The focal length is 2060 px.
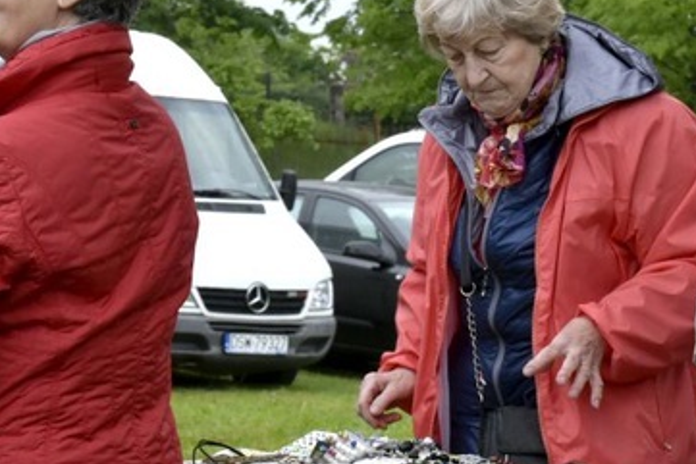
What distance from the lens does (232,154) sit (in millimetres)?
14182

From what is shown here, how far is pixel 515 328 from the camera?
168 inches

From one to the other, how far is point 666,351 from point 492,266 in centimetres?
41

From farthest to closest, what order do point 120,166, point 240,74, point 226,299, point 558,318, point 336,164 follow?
point 336,164, point 240,74, point 226,299, point 558,318, point 120,166

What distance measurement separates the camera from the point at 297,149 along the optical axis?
112ft

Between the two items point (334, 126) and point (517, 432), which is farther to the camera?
point (334, 126)

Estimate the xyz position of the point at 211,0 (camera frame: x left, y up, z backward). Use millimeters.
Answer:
(1870, 3158, -28369)

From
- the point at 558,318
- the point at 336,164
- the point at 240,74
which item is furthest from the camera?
the point at 336,164

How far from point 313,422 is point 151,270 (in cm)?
855

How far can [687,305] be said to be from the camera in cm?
413

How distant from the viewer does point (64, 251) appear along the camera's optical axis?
119 inches

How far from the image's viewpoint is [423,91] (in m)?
25.4

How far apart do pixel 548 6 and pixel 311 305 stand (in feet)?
30.1

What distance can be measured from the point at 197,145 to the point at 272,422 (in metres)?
3.02

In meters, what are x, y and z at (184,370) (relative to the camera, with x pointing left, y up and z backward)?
(1.09, -0.92, -13.73)

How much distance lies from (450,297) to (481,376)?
18 cm

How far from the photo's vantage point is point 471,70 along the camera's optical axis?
13.9 ft

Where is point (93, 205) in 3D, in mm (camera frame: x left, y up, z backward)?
(378, 40, -3069)

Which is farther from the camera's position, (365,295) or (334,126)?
(334,126)

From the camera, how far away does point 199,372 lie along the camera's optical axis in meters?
13.4

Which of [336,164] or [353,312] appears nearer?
[353,312]

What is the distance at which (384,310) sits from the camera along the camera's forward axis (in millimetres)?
14505

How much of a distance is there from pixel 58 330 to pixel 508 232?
1.42m
